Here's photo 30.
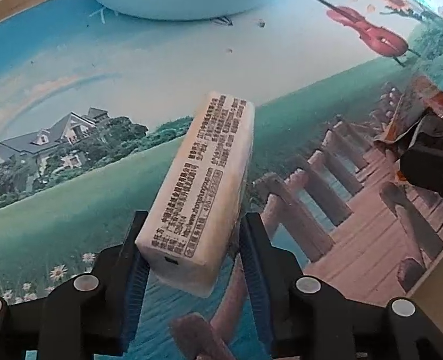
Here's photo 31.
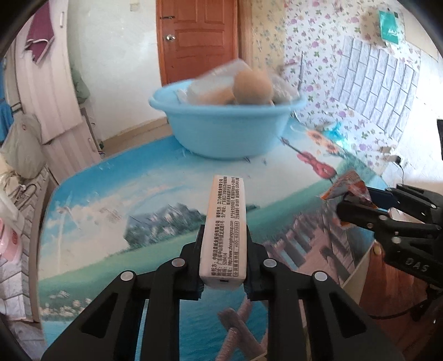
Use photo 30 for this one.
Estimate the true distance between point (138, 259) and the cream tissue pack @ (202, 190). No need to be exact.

A string stretched from point (138, 259) to the cream tissue pack @ (202, 190) would measure 1 inch.

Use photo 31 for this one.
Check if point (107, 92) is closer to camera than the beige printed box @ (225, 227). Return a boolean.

false

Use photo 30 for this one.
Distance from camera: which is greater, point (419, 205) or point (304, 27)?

Between point (419, 205) and point (304, 27), the one lying at greater depth is point (304, 27).

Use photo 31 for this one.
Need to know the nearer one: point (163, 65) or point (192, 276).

Between point (163, 65) and point (192, 276), the one more in the foreground is point (192, 276).

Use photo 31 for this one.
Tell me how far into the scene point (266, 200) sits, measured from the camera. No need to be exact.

The picture puts point (266, 200) at a depth of 8 inches.

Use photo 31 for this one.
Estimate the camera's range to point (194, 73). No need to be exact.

Relative to the camera, point (194, 73) sits at a depth of 54 inches.

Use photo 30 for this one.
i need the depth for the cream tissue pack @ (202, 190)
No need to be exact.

The depth at the cream tissue pack @ (202, 190) is 4 inches.

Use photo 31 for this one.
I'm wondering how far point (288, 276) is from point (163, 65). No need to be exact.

Between point (163, 65) and point (288, 276), the distance is 65 inches.

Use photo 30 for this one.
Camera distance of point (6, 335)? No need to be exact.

The picture puts point (6, 335) at a depth of 2 inches.

